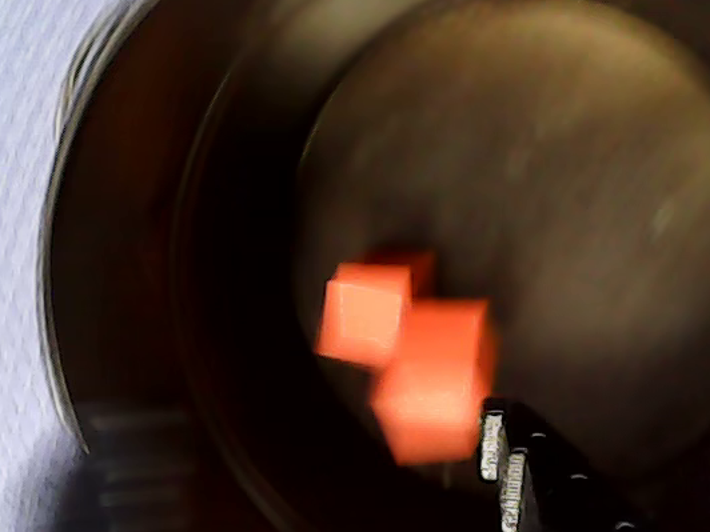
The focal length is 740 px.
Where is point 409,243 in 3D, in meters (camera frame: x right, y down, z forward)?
(0.015, -0.006, 0.208)

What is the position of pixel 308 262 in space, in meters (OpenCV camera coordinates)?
(-0.014, -0.001, 0.218)

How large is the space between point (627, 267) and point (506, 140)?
0.162 feet

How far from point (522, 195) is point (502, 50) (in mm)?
41

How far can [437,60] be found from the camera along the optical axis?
0.648ft

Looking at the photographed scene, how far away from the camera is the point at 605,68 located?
18.6 cm

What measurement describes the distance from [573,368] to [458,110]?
0.264 ft

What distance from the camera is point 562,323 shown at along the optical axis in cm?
20.1

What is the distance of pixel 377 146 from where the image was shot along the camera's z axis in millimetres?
206

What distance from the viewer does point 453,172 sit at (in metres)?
0.203

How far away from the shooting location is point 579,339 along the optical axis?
20.0 centimetres

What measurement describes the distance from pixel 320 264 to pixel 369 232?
0.060ft

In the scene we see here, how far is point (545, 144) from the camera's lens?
19.5 cm

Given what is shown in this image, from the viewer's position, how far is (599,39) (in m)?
0.185

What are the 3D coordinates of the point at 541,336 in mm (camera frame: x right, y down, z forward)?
(53, 20, 203)

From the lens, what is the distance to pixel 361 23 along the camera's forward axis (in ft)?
0.629

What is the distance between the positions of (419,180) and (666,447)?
0.109 m

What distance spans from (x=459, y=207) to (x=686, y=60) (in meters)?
0.079
